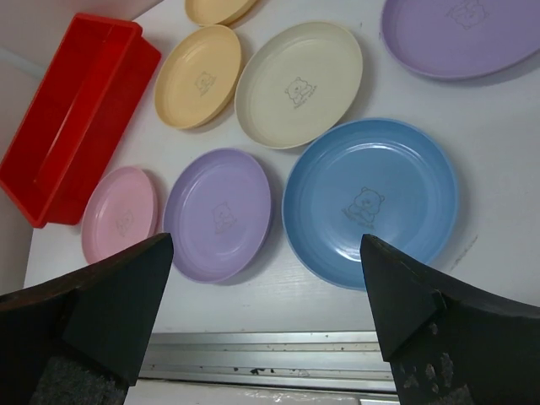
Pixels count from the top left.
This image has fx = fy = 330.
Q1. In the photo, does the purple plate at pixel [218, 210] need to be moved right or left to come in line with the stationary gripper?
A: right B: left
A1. A

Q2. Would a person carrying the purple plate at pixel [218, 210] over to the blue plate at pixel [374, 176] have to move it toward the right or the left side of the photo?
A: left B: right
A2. B

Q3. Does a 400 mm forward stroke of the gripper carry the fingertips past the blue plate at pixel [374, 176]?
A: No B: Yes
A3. B

